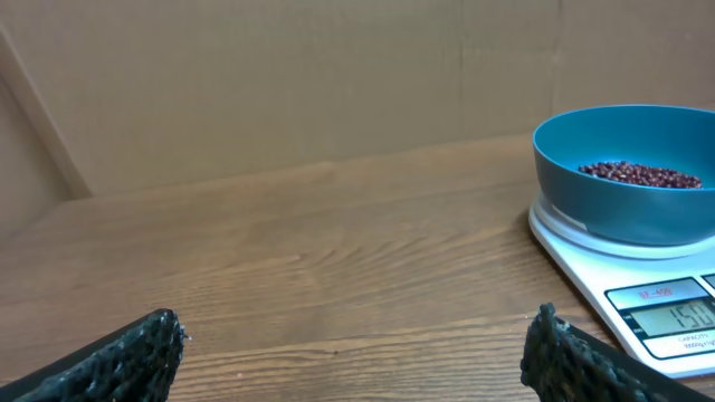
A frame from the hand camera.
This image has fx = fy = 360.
How far forward must the end effector still travel before its fingertips draw level with the display at pixel (688,316) in m? Use a full sentence. Projected onto the approach axis, the distance from the fingertips to the display at pixel (688,316) comes to 0.118 m.
Please say distance from gripper finger tip until the white scale at pixel (646,285). (Unit: m) Use a full sentence. Measured at the fingertips, my distance to the white scale at pixel (646,285) is 0.280 m.
Estimate the left/right move needed to align the gripper with the blue bowl at pixel (656,135). (Unit: m) Use a full sentence. The left/right displacement of the blue bowl at pixel (656,135) relative to the tool tip is 0.291 m right.
The display at pixel (688,316), left or right of the fingertips, and how much in m? Use a full sentence. The arm's lateral step to align the jaws with the display at pixel (688,316) is 0.228 m right.
